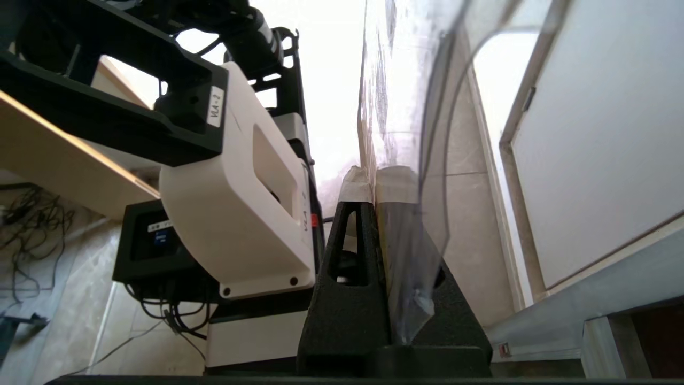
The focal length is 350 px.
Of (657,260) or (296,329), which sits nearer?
(657,260)

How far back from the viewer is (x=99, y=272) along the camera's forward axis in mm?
1524

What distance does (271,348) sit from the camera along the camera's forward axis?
0.40 meters

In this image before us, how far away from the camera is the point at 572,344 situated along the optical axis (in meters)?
0.34

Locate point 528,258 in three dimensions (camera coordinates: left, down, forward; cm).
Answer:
(-53.7, 18.9, 99.6)

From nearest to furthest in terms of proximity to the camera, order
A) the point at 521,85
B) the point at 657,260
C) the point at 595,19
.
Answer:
the point at 657,260 → the point at 595,19 → the point at 521,85

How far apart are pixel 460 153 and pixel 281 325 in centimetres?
131.3

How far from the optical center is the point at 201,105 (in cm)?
25.3

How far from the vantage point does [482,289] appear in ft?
4.09

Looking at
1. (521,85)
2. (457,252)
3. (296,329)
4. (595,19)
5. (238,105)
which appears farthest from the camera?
(457,252)

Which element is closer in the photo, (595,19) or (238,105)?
(238,105)

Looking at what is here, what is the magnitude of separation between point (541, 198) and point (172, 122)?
2.957 ft

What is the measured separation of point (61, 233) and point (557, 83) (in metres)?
2.11

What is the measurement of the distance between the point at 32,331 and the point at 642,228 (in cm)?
209.4

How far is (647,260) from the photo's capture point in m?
0.22

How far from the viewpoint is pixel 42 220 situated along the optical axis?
69.24 inches

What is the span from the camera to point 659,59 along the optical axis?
472 mm

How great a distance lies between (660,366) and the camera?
286 mm

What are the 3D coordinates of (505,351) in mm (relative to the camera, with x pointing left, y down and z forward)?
(-266, 259, 561)

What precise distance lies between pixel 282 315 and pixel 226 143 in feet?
0.80

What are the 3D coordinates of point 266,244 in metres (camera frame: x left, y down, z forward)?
(0.078, 0.053, 0.356)

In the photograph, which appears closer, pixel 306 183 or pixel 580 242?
pixel 306 183

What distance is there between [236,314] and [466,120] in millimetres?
1425
